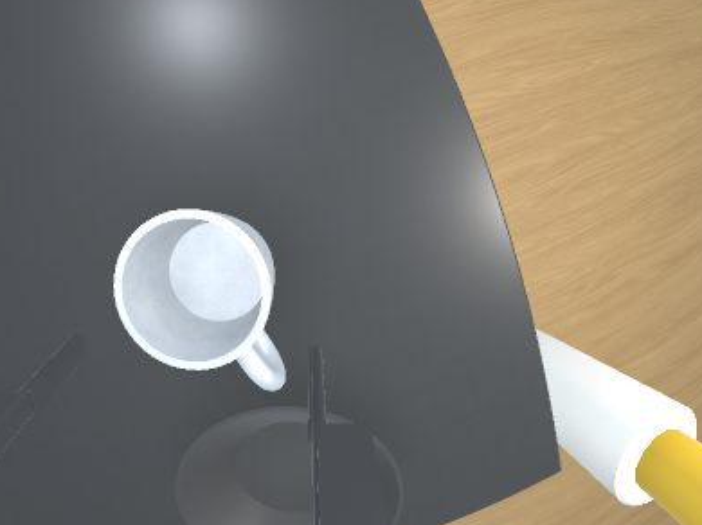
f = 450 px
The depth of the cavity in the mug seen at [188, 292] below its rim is 6.4 centimetres.
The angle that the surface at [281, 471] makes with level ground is 0 degrees.
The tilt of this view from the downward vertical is 9 degrees.
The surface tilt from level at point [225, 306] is 0 degrees.
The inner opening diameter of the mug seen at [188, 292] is 6.3 centimetres.
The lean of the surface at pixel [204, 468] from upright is 34 degrees.
